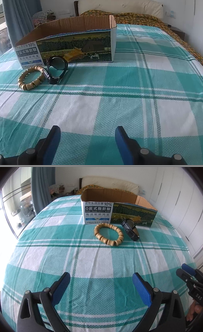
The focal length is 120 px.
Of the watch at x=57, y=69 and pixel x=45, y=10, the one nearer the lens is the watch at x=57, y=69.
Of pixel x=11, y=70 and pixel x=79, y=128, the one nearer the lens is pixel x=79, y=128.
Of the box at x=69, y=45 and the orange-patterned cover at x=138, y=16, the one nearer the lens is the box.
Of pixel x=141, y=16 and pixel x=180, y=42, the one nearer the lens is pixel x=180, y=42.
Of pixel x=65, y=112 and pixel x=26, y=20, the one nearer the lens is pixel x=65, y=112.
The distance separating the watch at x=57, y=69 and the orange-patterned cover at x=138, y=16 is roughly 2090 mm.
